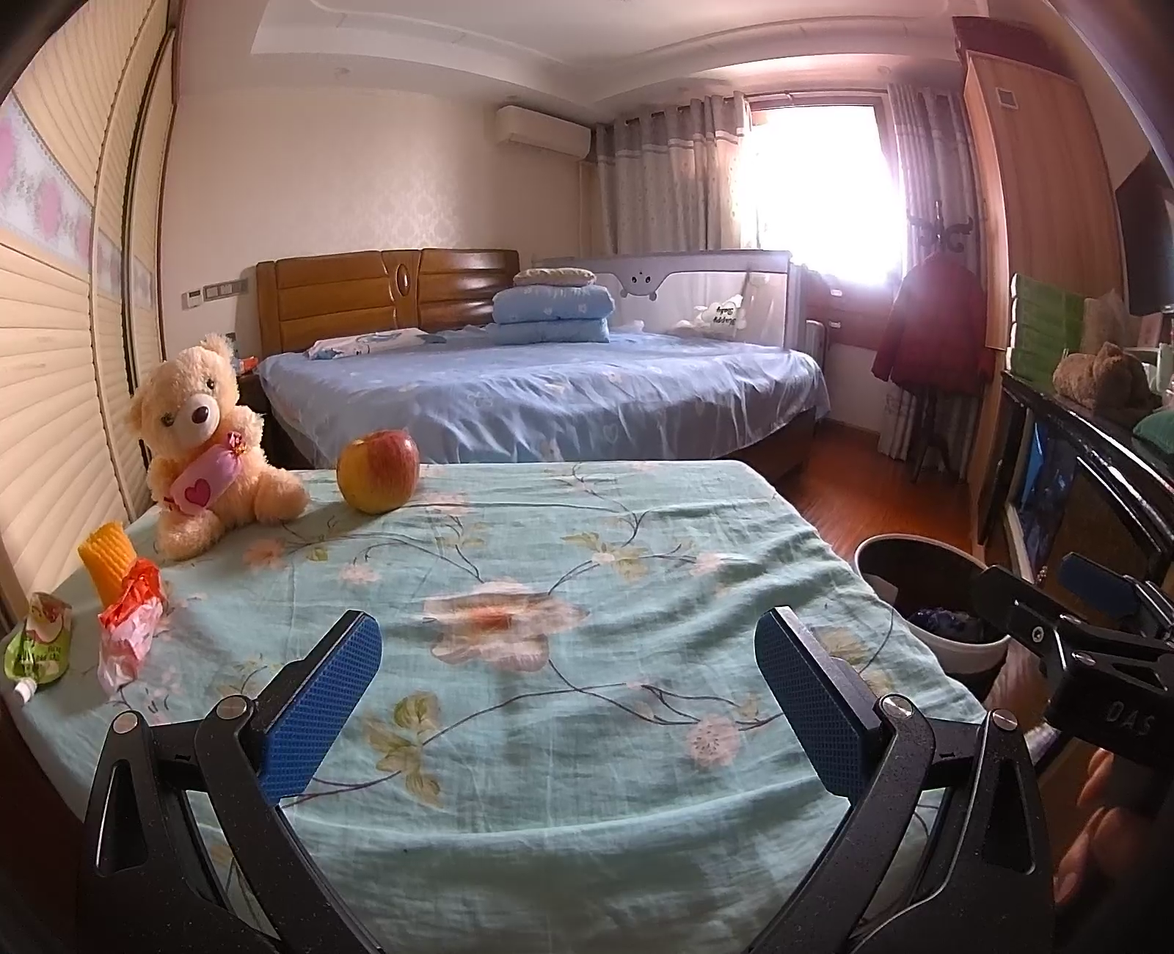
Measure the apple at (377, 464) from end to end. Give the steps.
Actual size ≈ 8.3 cm
Edges: (377, 431), (377, 514)
Size in the image = 514 - 431 = 83 px
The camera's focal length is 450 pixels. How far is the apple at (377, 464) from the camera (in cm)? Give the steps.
Depth = focal length · actual size / size in the image = 450 · 8.3 / 83 = 45.0 cm
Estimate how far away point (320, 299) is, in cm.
203.7
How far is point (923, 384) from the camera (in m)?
1.66
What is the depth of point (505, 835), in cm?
14.7
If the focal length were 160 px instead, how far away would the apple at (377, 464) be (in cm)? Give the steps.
Depth = focal length · actual size / size in the image = 160 · 8.3 / 83 = 16.0 cm
